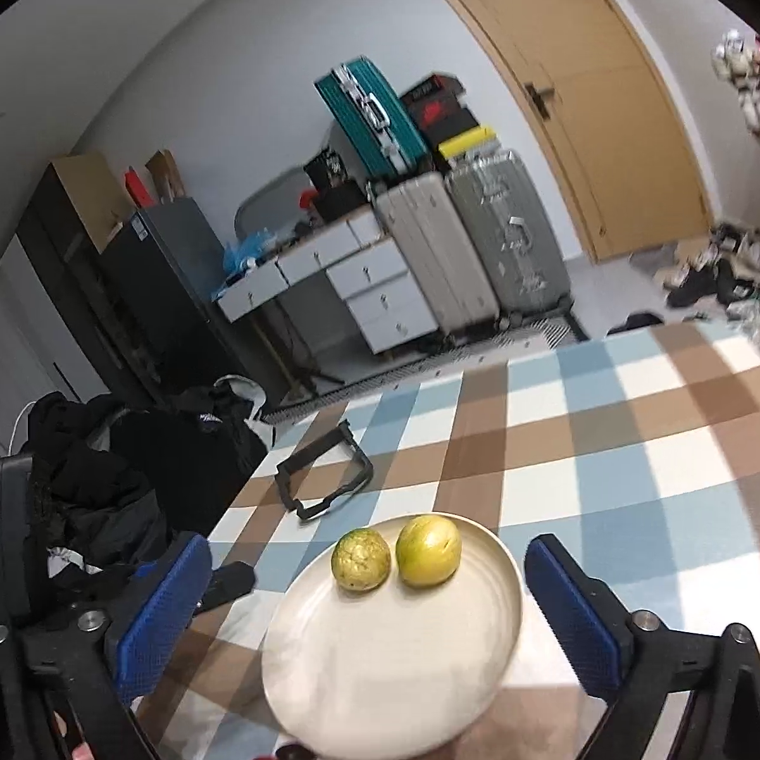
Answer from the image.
1. To bring the tan round fruit @ (429, 547) over to the plate @ (380, 675), does the robot need to move it down or up in the image?
down
2. Is the tan round fruit @ (429, 547) narrow enough to fit between fingers with a 7 cm opening?
yes
